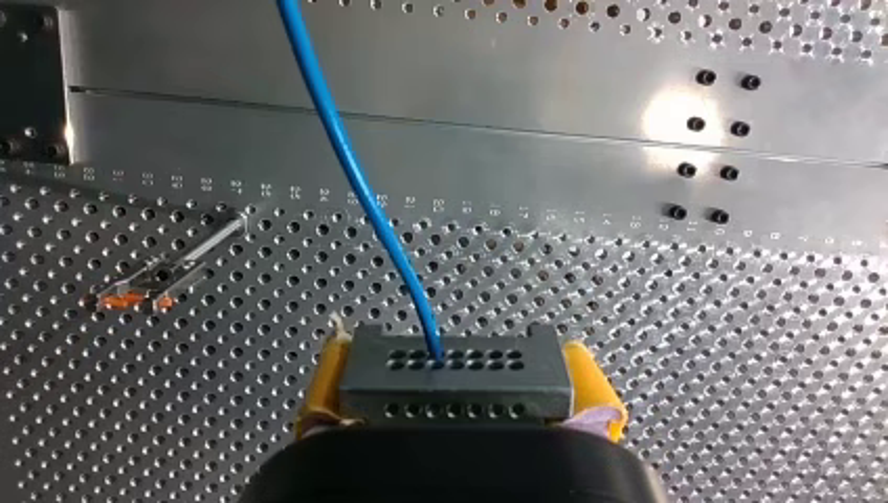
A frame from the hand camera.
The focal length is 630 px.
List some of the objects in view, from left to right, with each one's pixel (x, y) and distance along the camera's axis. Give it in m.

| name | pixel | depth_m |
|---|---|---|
| black screw | [9, 147] | 0.419 |
| black metal plate | [32, 114] | 0.415 |
| black screw | [53, 151] | 0.422 |
| metal tool with orange tips | [158, 283] | 0.307 |
| black screw | [740, 128] | 0.426 |

